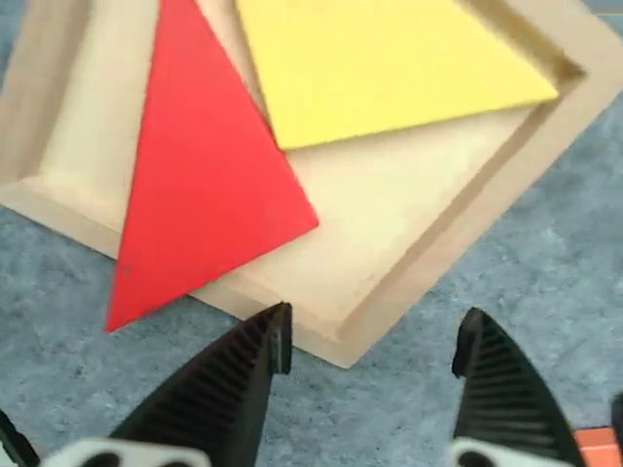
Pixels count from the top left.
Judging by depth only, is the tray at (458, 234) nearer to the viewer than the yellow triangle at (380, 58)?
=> no
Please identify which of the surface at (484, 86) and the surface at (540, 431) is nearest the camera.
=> the surface at (540, 431)
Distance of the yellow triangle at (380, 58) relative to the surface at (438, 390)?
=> 12.6 centimeters
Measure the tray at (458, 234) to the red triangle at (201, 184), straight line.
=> 7.1 centimeters
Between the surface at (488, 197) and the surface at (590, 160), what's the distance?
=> 3.2 centimeters
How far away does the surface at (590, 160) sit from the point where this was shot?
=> 12.2 centimeters
